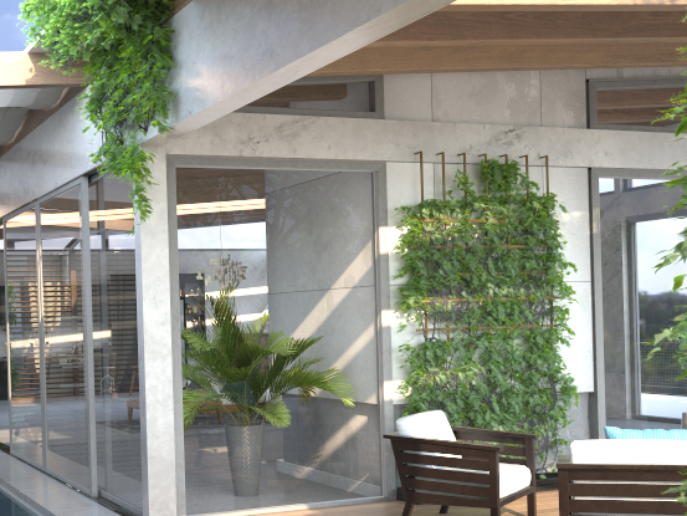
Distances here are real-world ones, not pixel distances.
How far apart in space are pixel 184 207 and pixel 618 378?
418 centimetres

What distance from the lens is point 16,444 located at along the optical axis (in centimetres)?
1198

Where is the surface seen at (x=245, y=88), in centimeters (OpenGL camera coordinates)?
(-54, 92, -608)

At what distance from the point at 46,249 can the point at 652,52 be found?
18.7 ft

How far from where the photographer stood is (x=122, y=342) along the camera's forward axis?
28.0 ft

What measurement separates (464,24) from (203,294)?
2603 mm

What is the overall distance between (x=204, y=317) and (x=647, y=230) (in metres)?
4.22

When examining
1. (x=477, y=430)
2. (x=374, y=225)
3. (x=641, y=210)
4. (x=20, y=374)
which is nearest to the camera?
(x=477, y=430)

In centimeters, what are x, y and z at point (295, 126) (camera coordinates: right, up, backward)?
(-37, 99, -839)

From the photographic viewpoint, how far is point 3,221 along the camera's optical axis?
12.4 m

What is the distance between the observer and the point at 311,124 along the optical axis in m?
8.45

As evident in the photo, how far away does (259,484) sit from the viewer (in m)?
8.13

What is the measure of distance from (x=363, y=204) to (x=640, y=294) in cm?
282

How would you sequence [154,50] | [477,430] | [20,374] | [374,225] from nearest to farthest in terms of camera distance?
1. [154,50]
2. [477,430]
3. [374,225]
4. [20,374]

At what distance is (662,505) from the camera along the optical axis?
580 centimetres

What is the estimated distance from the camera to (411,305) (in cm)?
855

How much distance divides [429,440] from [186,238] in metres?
2.29

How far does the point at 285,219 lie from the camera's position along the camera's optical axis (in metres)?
8.37

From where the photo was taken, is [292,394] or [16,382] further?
[16,382]

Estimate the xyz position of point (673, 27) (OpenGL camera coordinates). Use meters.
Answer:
(2.35, 1.64, -8.32)

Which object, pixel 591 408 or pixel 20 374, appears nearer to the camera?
pixel 591 408

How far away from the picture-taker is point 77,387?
9479mm
